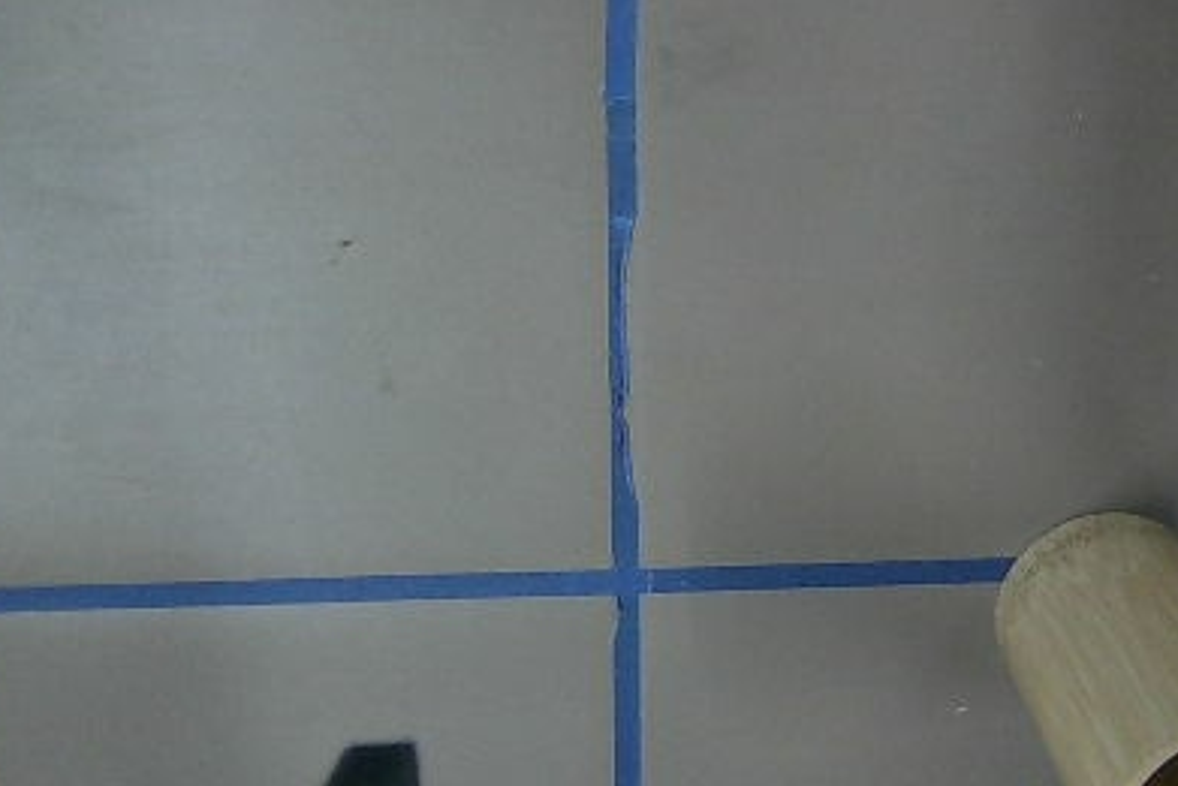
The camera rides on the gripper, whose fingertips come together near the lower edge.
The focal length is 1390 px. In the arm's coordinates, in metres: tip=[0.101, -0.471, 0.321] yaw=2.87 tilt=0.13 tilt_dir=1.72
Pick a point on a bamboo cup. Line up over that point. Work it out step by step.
Bamboo cup: at (1161, 697)
Where the gripper would land: (718, 227)
Gap right in the picture ~ 0.125 m
Gap up in the picture ~ -0.128 m
Picture right, in the arm's axes = (cos(yaw), sin(yaw)) = (cos(2.87), sin(2.87)) = (-0.963, 0.268)
Picture up, in the arm's axes = (-sin(yaw), cos(yaw)) = (-0.268, -0.963)
Move = gap right * picture right + gap up * picture up = 0.125 * (-0.963, 0.268) + (-0.128) * (-0.268, -0.963) = (-0.086, 0.157) m
Goal = tip + move = (0.101, -0.471) + (-0.086, 0.157) = (0.015, -0.314) m
Distance to move = sqrt((-0.086)**2 + 0.157**2) = 0.179 m
Lined up to begin with (within 0.02 m)? 0.179 >= 0.02, so no
